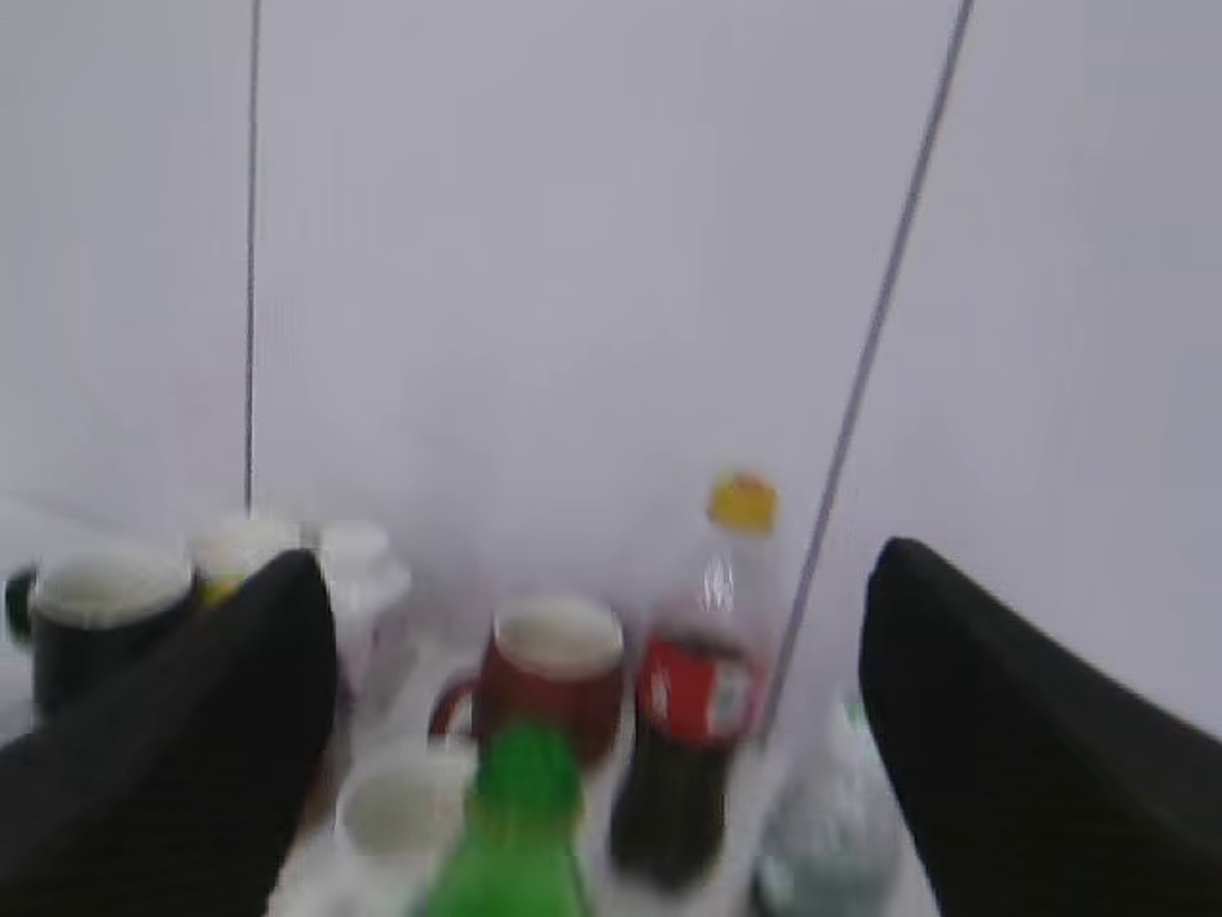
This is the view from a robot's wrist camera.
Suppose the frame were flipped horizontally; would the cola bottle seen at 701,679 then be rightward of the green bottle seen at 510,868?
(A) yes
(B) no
(B) no
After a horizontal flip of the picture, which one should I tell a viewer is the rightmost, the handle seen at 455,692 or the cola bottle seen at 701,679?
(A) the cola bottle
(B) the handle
(B) the handle
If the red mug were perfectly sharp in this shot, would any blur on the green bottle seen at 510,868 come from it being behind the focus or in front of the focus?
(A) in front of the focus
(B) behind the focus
(A) in front of the focus
